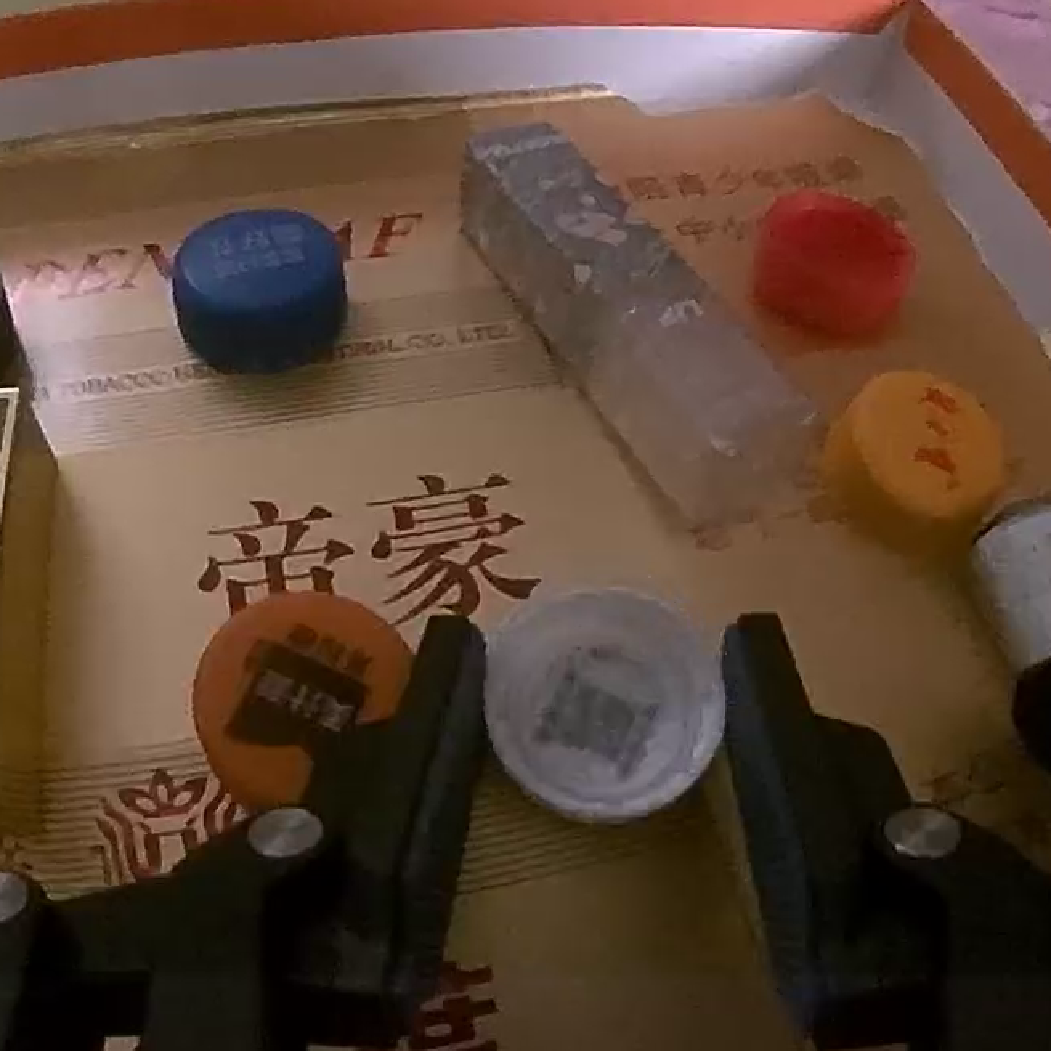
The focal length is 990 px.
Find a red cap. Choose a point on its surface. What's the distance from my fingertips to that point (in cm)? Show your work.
Where the fingertips would meet: pixel (610, 647), depth ≈ 13.1 cm
Red cap: pixel (833, 263), depth ≈ 18.0 cm
Forward = object depth - fingertip depth = 18.0 - 13.1 = 4.9 cm
Right of the fingertips ≈ 4.1 cm
Down from the fingertips ≈ -5.8 cm
Total distance = √(forward² + right² + down²) = √(4.9² + 4.1² + (-5.8)²) = 8.6 cm
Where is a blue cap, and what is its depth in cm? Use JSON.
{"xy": [263, 289], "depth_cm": 15.1}
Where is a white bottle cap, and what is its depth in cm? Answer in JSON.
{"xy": [607, 722], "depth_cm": 12.5}
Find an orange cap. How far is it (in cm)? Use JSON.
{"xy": [297, 681], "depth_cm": 11.1}
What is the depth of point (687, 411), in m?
0.143
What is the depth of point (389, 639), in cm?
11.8
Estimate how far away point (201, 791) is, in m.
0.113
